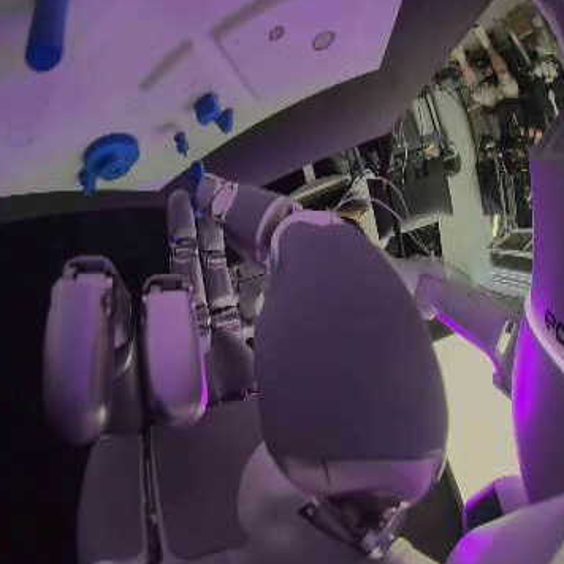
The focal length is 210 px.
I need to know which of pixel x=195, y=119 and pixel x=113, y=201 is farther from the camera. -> pixel x=113, y=201
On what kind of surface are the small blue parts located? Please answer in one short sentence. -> They are on a pale, flat surface with a purplish tint.
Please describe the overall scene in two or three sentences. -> A grey robotic hand with jointed fingers fills much of the foreground, with its fingertips near a small blue piece. Several blue parts rest on a pale surface at the upper left, and the view is tinted purple in places. A cluttered area with equipment and cables is visible in the background at the upper right.
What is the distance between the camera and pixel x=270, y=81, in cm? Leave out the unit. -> 18.4
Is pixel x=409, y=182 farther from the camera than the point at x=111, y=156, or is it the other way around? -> pixel x=409, y=182
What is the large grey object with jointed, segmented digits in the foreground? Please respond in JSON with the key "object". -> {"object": "robotic hand"}
